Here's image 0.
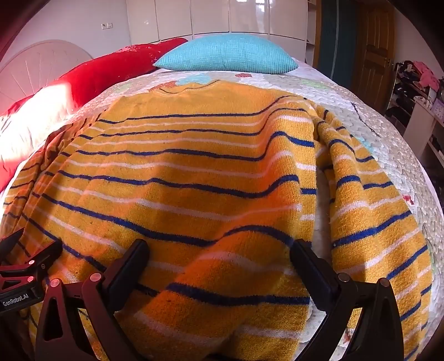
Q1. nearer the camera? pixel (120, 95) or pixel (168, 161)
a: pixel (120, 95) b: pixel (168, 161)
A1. b

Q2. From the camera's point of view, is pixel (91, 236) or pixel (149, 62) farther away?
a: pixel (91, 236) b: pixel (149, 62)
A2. b

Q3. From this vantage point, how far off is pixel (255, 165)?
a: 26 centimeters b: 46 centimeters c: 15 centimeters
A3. c

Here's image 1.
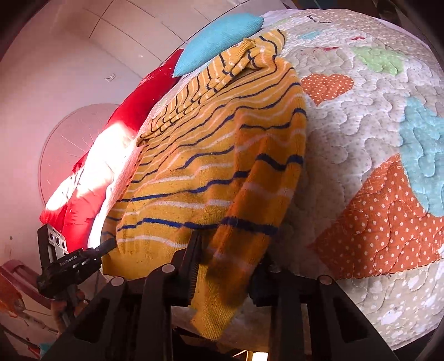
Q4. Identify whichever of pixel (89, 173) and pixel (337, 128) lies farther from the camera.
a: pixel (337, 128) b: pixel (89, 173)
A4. b

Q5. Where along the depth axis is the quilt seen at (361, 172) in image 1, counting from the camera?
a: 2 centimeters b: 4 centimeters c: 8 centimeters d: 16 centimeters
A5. c

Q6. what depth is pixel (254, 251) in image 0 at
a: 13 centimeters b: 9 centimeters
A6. b

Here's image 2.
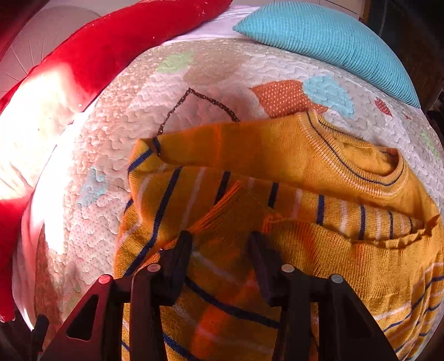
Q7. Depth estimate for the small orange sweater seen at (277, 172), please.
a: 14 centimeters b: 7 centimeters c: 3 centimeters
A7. a

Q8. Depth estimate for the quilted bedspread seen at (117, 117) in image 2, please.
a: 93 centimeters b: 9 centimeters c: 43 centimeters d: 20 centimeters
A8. d

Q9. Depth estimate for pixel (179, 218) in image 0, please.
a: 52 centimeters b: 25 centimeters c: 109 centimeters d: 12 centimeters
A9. d

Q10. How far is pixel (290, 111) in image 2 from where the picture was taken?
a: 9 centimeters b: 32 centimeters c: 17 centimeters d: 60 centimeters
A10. c

